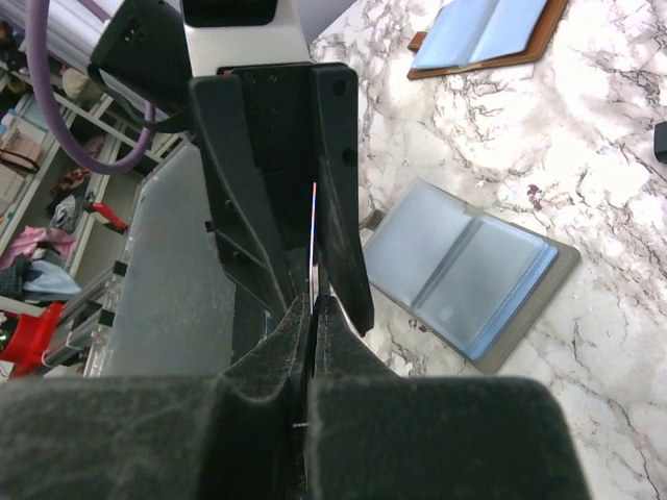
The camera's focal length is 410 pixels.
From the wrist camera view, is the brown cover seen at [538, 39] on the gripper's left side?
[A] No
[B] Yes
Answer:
[A] No
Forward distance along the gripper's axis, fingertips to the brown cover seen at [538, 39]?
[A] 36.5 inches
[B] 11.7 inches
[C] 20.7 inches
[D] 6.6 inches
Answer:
[B] 11.7 inches
